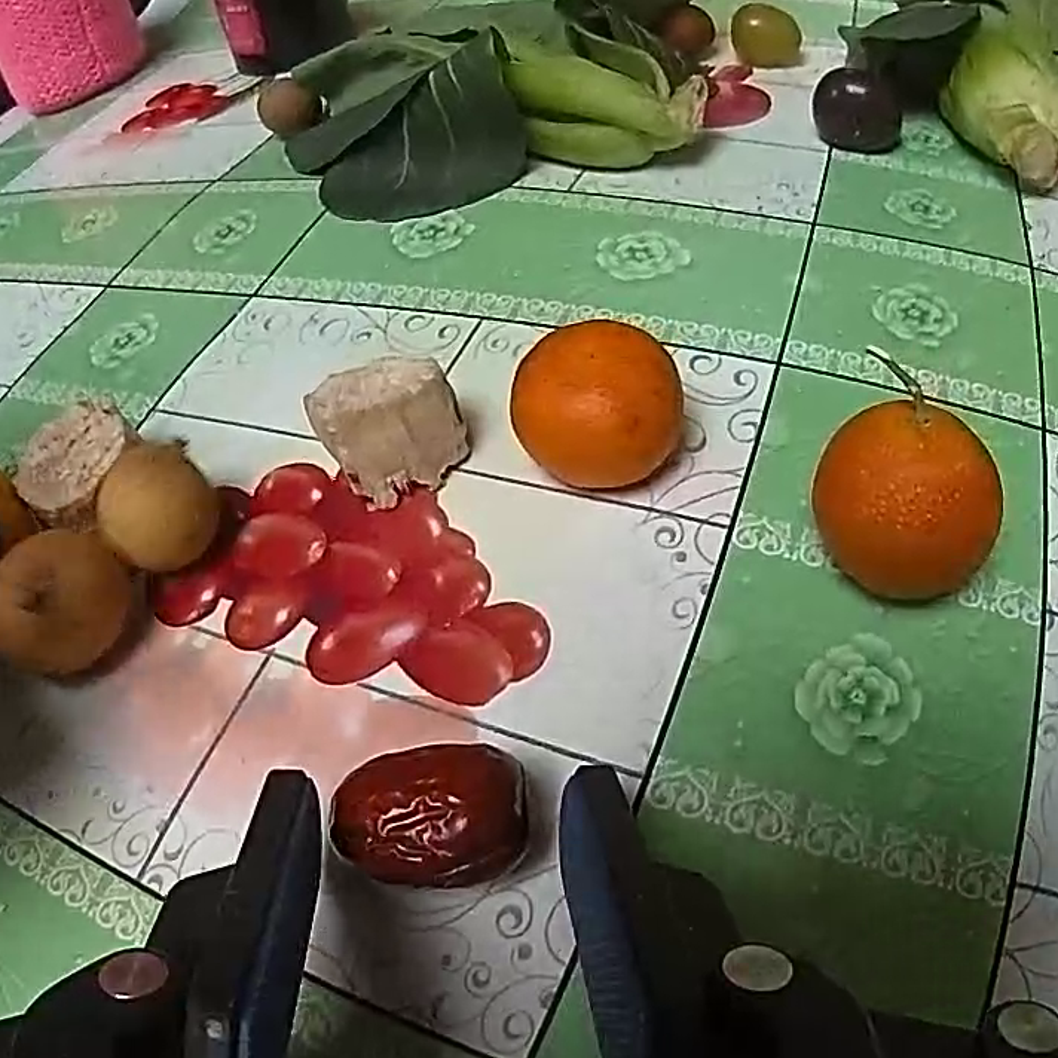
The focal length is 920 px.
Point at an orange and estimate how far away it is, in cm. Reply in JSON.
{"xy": [593, 407], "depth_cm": 15.1}
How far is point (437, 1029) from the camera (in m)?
0.114
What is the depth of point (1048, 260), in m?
0.183
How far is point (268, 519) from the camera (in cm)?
18.0
